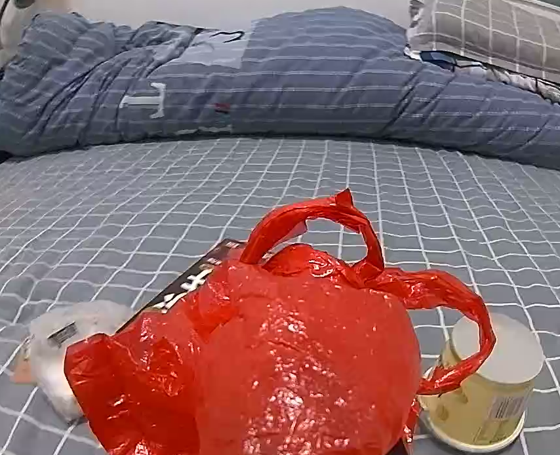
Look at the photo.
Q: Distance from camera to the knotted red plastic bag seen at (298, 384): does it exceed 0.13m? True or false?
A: False
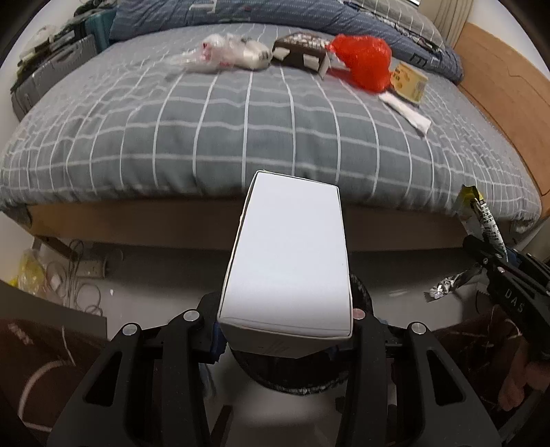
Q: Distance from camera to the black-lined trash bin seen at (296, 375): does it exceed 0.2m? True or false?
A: True
